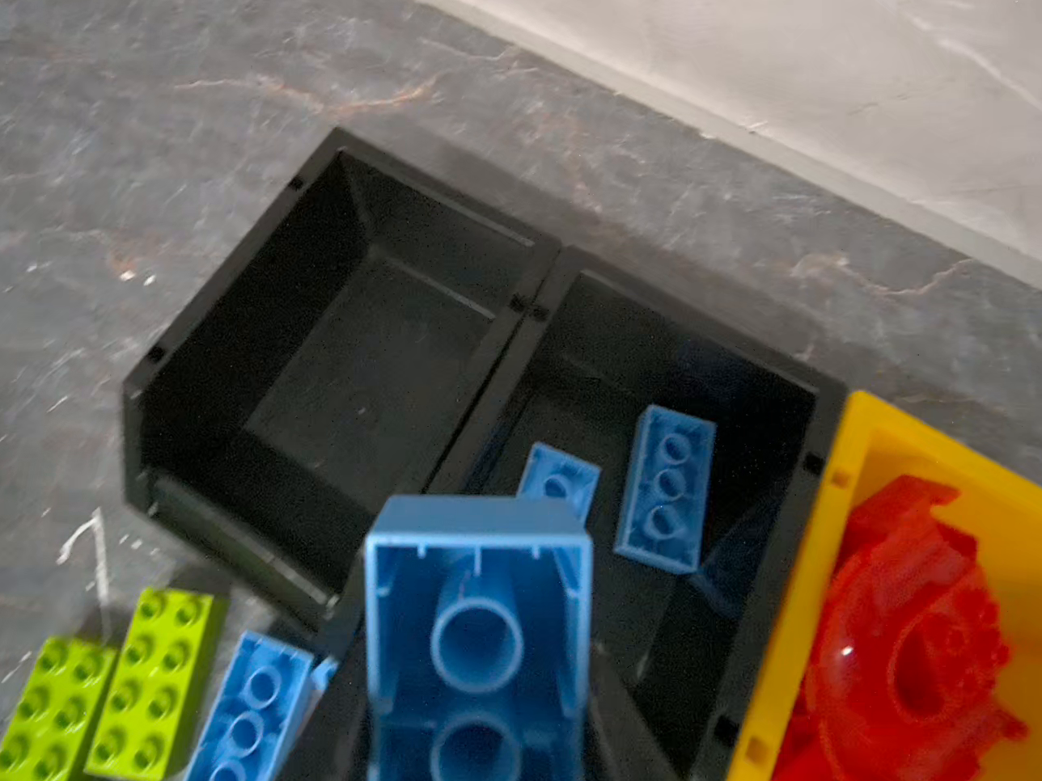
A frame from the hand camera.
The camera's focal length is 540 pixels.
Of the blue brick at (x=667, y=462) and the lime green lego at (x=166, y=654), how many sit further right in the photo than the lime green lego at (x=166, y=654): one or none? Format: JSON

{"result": "one"}

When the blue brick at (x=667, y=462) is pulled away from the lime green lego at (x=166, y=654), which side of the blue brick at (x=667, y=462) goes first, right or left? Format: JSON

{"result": "right"}

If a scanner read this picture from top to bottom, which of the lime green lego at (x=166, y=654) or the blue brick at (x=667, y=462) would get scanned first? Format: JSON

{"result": "the blue brick"}

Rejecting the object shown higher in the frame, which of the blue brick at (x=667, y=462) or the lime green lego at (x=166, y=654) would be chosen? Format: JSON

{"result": "the lime green lego"}

